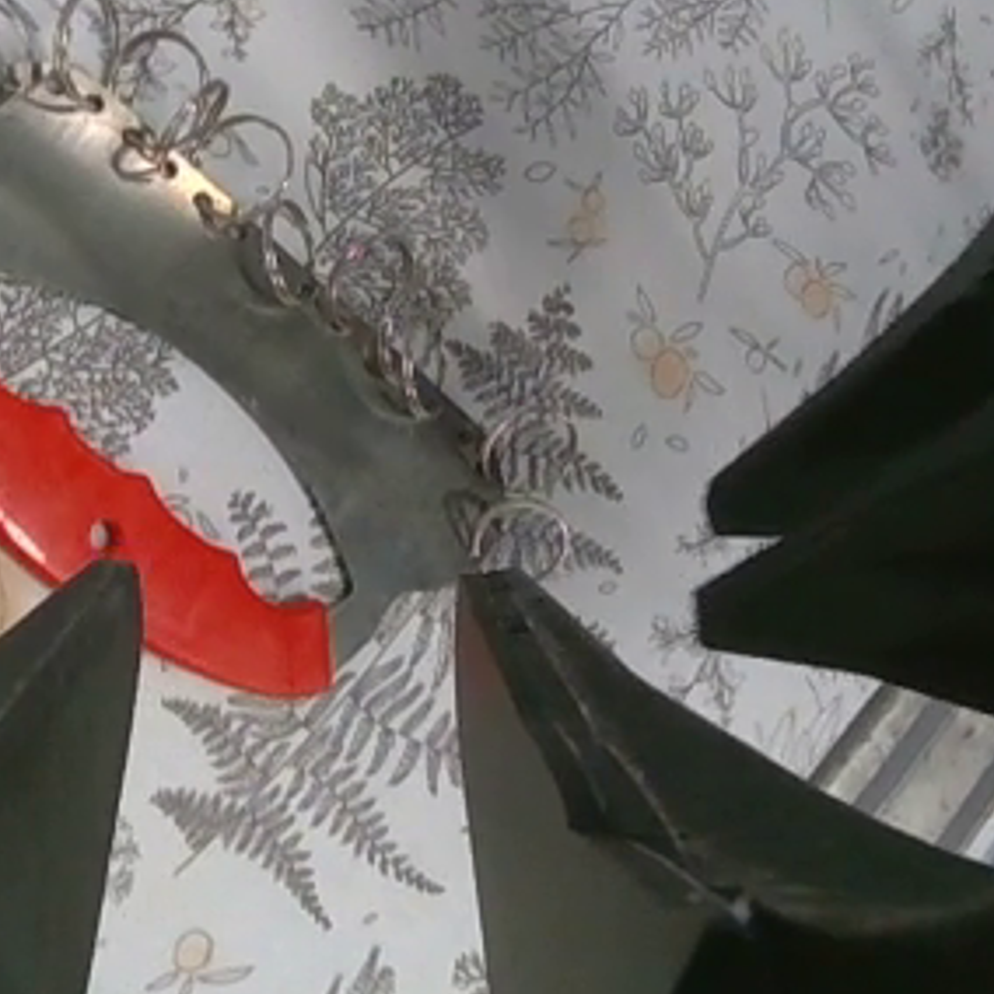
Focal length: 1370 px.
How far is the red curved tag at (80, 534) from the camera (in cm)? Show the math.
True span: about 2.7 cm
Endpoints: (46, 576), (131, 473)
Apparent span = sqrt((131 - 46)^2 + (576 - 473)^2) = 134 px
Distance from the camera = focal length * true span / apparent span = 1370 * 2.7 / 134 = 27.6 cm
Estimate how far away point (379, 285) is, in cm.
31.1
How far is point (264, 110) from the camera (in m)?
0.303
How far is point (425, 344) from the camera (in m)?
0.315
